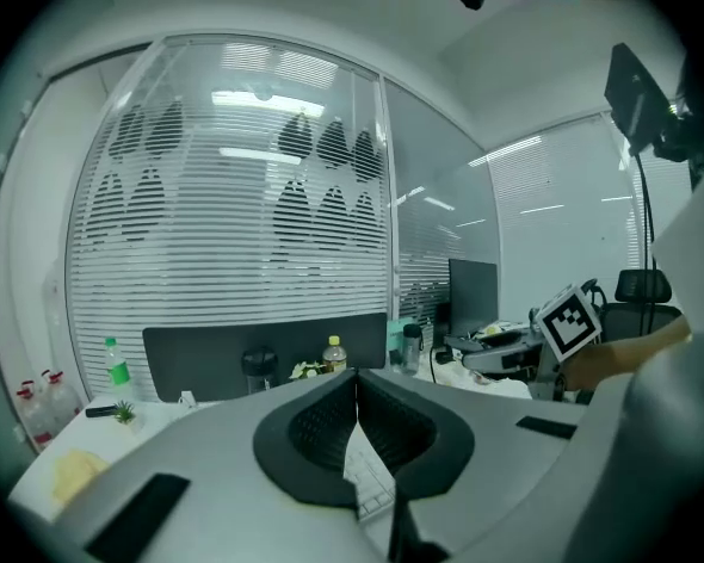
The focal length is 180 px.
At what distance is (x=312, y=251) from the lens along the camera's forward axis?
61.3cm

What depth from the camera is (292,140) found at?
56.8cm

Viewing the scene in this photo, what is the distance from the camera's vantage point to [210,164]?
439 millimetres

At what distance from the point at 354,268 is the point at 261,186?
0.44m

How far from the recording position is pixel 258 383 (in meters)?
0.37

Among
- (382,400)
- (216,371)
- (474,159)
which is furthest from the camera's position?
(474,159)

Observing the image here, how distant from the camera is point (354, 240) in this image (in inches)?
27.13

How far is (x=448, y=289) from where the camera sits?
0.95m

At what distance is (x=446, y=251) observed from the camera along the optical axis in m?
0.94

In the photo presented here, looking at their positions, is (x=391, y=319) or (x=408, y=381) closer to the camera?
(x=408, y=381)

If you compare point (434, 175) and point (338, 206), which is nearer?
point (338, 206)

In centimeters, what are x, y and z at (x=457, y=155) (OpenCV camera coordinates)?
(74.8, -89.8, 102.0)

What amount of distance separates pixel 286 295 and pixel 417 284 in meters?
0.58

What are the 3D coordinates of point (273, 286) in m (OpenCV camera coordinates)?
(-0.250, 0.017, 0.549)

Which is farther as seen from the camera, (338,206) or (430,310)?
(430,310)

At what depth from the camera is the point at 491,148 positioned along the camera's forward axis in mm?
1195

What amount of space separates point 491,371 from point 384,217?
68.5 centimetres

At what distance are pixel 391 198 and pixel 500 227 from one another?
1247 millimetres

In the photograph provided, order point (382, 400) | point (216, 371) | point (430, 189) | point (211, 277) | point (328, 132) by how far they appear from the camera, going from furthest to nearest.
point (430, 189)
point (328, 132)
point (211, 277)
point (216, 371)
point (382, 400)

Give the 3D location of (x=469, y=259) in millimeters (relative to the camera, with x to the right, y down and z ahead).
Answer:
(773, -147, 1060)

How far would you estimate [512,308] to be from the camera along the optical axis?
1192 millimetres

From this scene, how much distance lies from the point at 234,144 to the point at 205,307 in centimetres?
55.0

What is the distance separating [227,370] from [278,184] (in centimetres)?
61.3
